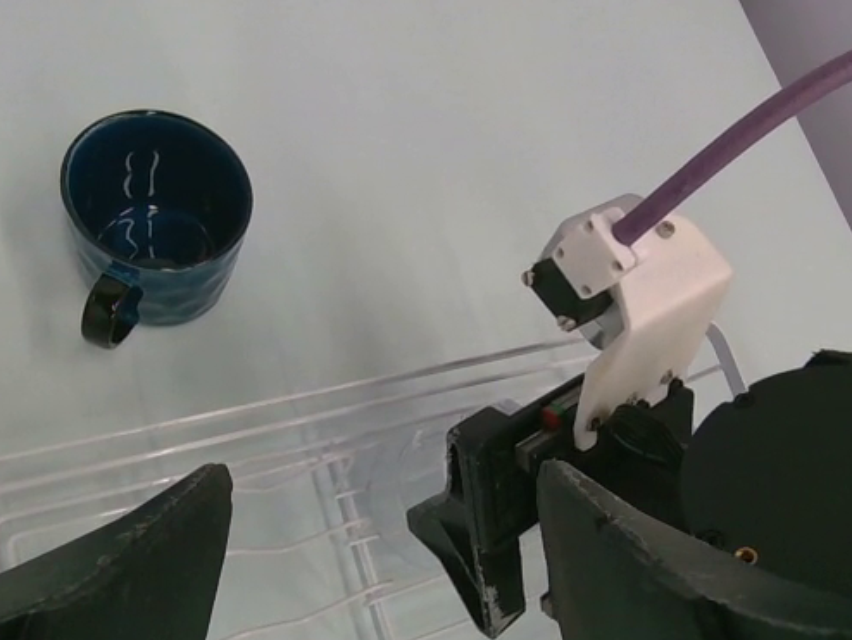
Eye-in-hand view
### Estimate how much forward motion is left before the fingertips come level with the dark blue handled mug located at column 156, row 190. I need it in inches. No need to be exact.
10 in

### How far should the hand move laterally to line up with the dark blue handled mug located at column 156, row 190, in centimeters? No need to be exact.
13 cm to the left

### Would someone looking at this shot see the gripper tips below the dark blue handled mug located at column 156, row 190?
yes

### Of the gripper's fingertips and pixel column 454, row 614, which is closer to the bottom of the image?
pixel column 454, row 614

